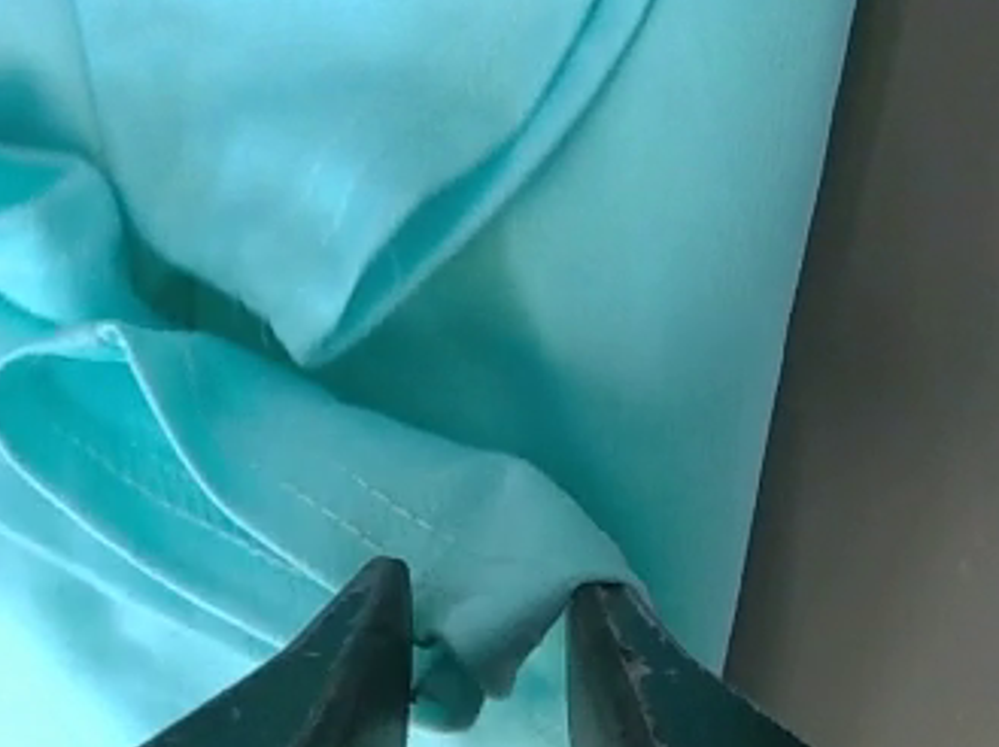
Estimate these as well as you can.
Left of the end effector or right of it, where's the cloth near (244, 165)?
left
Quick check: fingertips to the cloth, along the approach axis, how far? I need it in millimetres. Leave out the unit.
66
